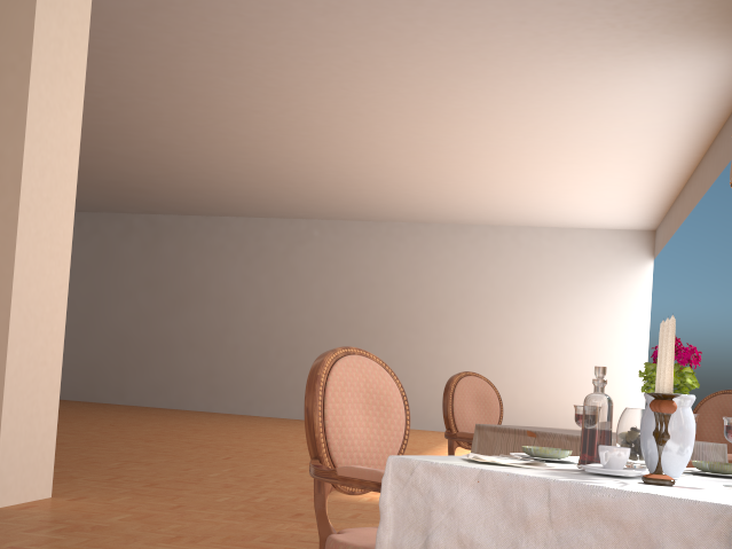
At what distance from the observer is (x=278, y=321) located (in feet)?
66.5

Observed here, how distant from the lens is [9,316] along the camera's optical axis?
541cm

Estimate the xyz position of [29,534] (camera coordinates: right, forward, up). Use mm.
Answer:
(-1584, 4616, -1223)

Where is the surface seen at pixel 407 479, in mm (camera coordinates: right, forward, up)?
(88, 2155, -437)

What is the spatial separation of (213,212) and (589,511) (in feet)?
61.8

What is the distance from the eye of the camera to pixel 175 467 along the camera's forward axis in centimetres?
843

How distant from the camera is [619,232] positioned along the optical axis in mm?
19337

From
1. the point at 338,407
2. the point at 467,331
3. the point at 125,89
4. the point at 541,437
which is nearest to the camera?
the point at 338,407

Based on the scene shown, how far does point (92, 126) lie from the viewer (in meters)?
13.6

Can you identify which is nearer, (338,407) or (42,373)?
(338,407)

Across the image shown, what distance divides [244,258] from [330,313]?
2.12 m

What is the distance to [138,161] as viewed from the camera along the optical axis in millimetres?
15681

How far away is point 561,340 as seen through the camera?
1928cm

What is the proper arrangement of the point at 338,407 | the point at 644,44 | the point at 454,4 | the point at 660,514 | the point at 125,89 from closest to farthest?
the point at 660,514
the point at 338,407
the point at 454,4
the point at 644,44
the point at 125,89

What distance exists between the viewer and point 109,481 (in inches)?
275

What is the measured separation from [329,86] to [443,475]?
371 inches

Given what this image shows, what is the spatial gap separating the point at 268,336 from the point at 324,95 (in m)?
9.44

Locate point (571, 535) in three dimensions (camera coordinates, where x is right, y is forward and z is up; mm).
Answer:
(374, 1869, -478)

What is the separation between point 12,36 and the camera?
560 centimetres

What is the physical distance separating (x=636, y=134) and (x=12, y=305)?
892 centimetres

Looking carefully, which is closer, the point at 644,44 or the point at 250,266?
the point at 644,44

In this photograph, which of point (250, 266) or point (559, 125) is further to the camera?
point (250, 266)

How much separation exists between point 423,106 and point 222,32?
294 centimetres
